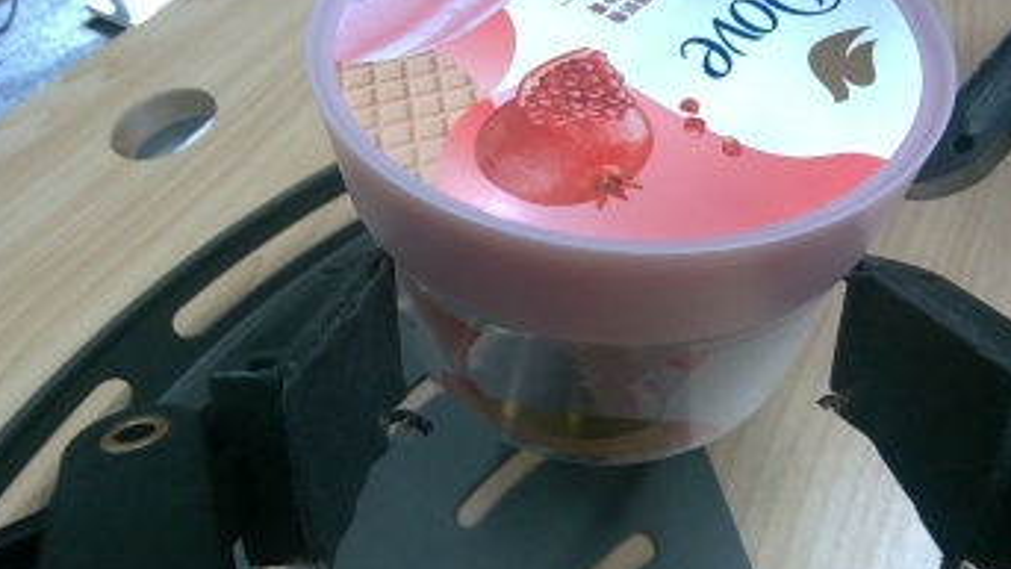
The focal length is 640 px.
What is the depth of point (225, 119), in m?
0.302
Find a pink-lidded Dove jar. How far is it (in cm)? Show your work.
Pixel: (635, 98)
Opposite edges: (349, 190), (903, 190)
Size in the image = 903 - 349 = 554 px
True size ~ 6.6 cm
Depth = focal length * true size / size in the image = 640 * 6.6 / 554 = 7.6 cm
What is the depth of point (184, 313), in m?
0.222
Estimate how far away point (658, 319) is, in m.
0.081
